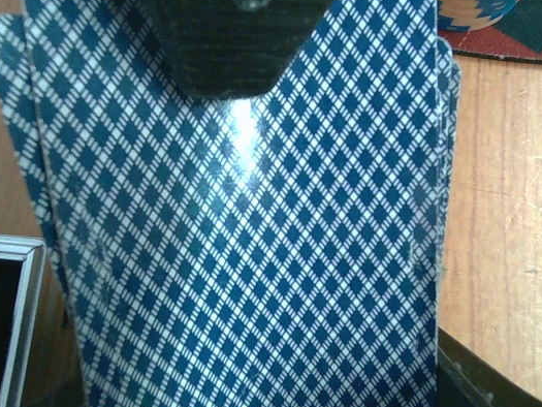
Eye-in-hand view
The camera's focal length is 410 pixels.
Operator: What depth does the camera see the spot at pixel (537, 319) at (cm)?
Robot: Around 10.4 centimetres.
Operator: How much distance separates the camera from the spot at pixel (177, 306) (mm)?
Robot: Around 62 millimetres.
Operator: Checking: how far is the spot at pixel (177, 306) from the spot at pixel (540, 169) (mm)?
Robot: Around 105 millimetres.
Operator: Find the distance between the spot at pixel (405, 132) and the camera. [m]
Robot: Around 0.061 metres.
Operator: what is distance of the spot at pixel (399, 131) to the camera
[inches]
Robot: Around 2.4 inches.
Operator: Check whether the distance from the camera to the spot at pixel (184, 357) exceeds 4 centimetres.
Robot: Yep.
